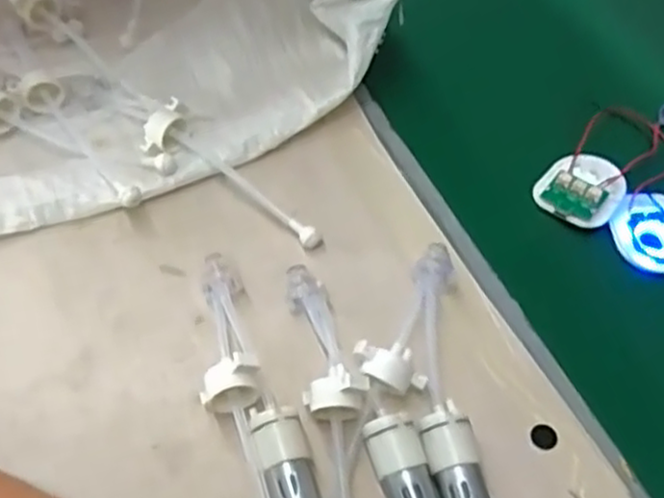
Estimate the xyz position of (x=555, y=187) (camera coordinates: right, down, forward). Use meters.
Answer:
(0.146, -0.040, 0.479)

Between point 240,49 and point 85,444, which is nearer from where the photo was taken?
point 85,444

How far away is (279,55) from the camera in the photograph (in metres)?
0.542

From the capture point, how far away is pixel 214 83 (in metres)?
0.531

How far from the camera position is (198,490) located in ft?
1.211

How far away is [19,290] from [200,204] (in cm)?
12.3

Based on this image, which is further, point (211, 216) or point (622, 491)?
point (211, 216)

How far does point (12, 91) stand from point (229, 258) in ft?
0.675

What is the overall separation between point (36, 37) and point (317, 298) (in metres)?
0.314

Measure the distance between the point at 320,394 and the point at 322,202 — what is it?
0.461 ft

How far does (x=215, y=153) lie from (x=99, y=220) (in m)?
0.086

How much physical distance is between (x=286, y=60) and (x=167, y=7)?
10.5 cm

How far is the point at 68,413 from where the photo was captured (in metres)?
0.388

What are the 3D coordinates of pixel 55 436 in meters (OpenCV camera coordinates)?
(-0.148, 0.101, 0.380)

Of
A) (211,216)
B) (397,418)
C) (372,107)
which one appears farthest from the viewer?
(372,107)

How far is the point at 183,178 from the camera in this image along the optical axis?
0.472 m

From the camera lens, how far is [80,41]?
20.86 inches

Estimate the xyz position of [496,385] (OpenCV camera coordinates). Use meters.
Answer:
(0.090, 0.075, 0.401)

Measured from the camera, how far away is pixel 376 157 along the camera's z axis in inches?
18.40

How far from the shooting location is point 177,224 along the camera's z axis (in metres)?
0.458

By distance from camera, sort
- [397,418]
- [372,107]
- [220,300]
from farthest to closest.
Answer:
[372,107]
[220,300]
[397,418]

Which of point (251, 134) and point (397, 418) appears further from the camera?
point (251, 134)

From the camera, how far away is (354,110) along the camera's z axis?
49.3 centimetres
